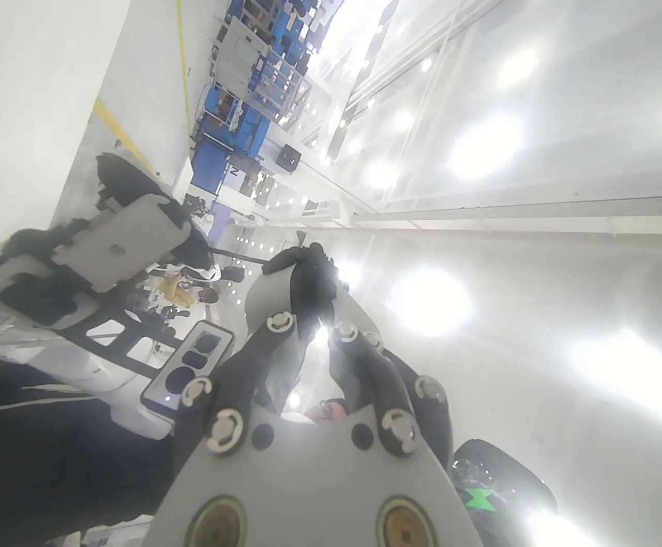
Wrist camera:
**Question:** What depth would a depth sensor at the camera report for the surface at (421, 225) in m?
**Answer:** 3.79

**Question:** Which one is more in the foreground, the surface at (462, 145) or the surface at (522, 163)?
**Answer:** surface at (522, 163)

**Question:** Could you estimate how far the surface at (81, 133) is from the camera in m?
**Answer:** 0.45

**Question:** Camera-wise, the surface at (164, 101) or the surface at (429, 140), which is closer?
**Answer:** surface at (164, 101)

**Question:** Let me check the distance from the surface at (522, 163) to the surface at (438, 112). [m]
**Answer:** 1.94

